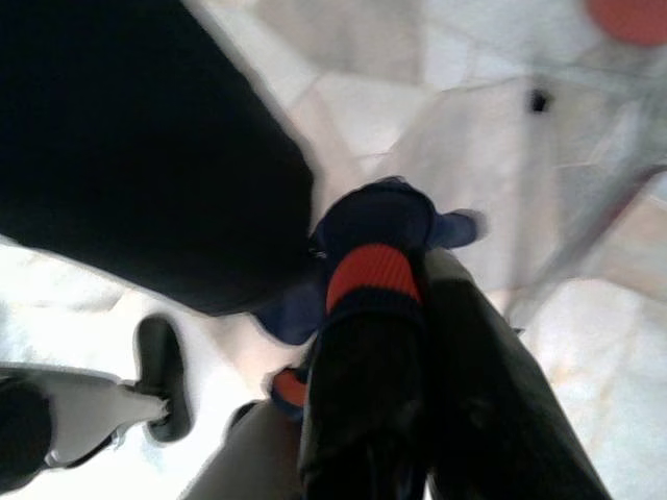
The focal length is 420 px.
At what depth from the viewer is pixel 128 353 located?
66.1 centimetres

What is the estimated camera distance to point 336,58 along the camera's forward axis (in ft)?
2.130

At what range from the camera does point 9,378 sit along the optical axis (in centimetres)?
33.8

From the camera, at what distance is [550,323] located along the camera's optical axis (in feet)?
2.100

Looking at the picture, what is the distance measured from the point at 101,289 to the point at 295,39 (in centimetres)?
49.7

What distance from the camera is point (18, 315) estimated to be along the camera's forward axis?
2.216 feet

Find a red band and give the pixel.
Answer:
(373, 274)

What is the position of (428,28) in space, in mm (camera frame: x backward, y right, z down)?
(-644, 145, -332)

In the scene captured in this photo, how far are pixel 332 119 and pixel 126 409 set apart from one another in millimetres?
482

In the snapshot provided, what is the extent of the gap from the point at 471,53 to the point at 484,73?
36 mm

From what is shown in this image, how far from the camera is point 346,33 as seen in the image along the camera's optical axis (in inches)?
25.52

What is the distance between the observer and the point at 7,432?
1.060 ft

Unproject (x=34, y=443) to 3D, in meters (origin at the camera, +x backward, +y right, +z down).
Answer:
(-0.343, -0.245, 0.162)

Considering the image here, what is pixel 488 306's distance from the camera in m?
0.066

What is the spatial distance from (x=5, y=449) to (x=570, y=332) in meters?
0.689
